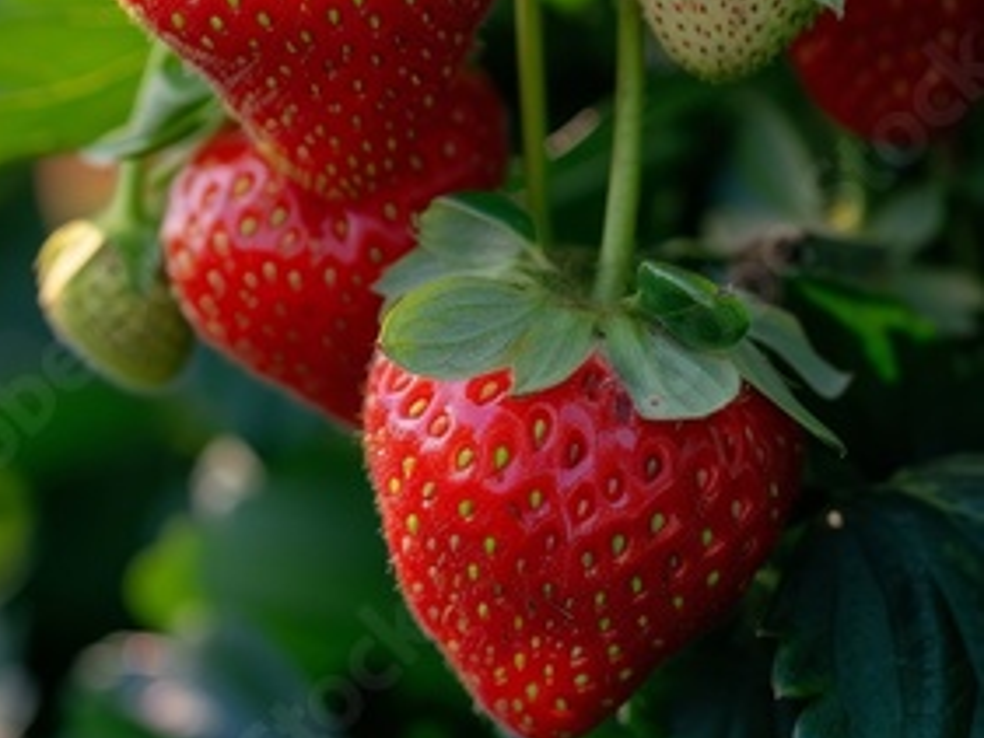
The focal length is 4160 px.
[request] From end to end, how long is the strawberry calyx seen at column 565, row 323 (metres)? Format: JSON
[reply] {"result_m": 0.041}
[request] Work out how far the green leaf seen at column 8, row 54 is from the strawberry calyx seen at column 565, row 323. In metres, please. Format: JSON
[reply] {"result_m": 0.102}
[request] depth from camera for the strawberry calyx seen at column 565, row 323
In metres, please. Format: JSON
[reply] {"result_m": 0.366}
